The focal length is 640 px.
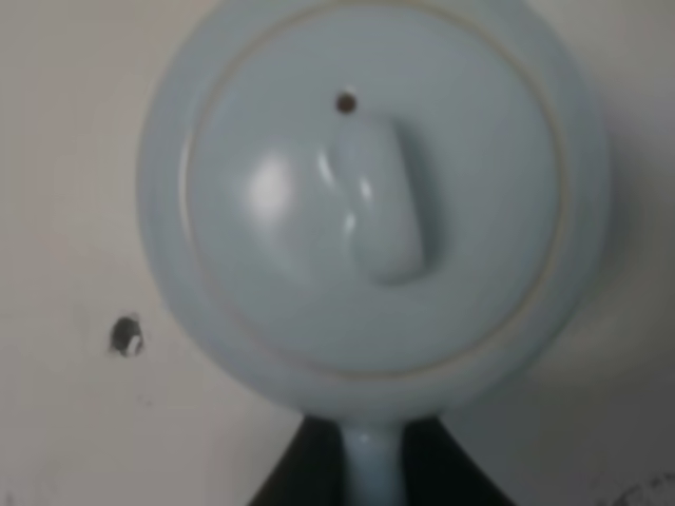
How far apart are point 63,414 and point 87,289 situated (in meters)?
0.036

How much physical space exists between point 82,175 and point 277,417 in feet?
0.271

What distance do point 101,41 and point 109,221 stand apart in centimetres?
4.7

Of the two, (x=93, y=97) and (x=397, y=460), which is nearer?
(x=397, y=460)

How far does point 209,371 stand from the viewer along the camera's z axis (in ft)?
0.564

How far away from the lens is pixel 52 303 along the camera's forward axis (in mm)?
176

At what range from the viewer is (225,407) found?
17.2cm

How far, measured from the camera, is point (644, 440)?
0.159 meters

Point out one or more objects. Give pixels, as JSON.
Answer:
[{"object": "domed lid", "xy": [374, 201]}]

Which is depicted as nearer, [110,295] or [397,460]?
[397,460]

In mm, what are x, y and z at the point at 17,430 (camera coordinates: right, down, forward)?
(-90, 49, 181)

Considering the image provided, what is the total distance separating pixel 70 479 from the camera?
0.591 feet

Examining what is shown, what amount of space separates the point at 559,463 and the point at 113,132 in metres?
0.142

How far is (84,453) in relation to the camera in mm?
179

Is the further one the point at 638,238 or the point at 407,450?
the point at 638,238

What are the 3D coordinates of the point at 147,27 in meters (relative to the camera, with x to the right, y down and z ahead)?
(-0.049, -0.058, 0.166)

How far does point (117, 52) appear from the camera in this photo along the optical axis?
6.61 inches

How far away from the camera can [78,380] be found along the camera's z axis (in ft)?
0.581
